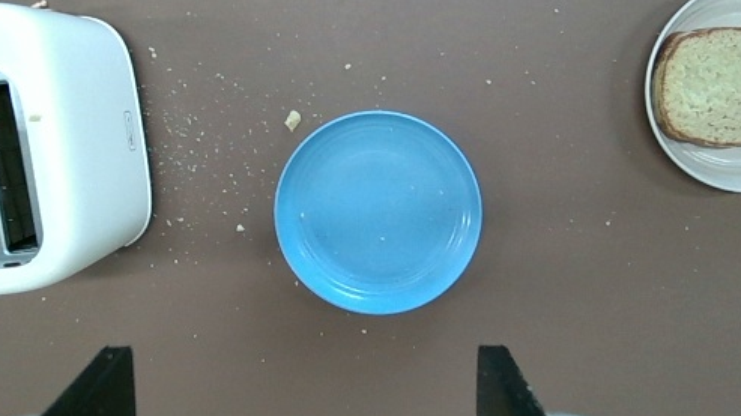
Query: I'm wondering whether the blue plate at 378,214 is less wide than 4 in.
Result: no
